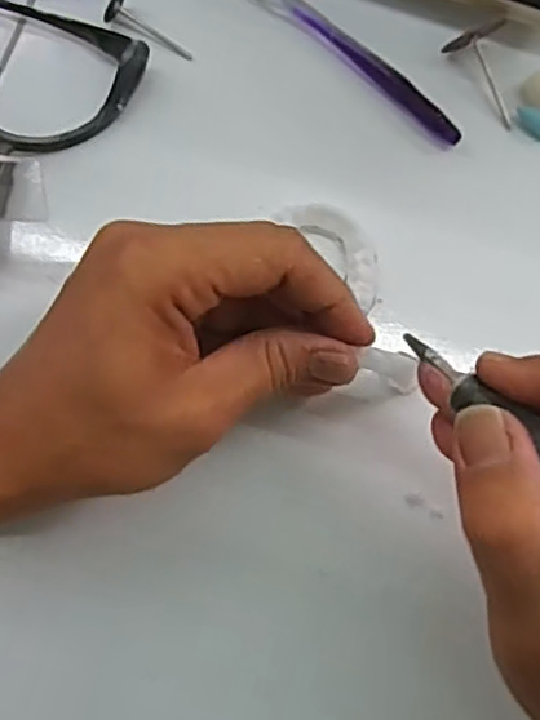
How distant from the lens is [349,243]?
33.5 cm

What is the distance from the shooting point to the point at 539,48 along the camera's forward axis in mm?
369

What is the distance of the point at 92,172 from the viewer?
345 mm

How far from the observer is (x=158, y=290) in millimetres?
245

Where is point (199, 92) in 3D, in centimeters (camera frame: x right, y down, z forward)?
(-3.3, -12.5, 35.4)

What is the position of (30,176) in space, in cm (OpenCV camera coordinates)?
(-10.7, -8.3, 34.0)

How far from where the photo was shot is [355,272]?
331 mm

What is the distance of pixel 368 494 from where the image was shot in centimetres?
32.3

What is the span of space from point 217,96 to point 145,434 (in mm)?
178

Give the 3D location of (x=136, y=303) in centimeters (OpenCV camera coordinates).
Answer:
(-4.3, -1.8, 24.5)

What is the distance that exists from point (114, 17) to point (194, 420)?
21.2cm

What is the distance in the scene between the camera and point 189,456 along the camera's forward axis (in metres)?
0.269

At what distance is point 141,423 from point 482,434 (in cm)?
10.5

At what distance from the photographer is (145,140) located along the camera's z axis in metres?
0.352

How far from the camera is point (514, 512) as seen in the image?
0.203 meters
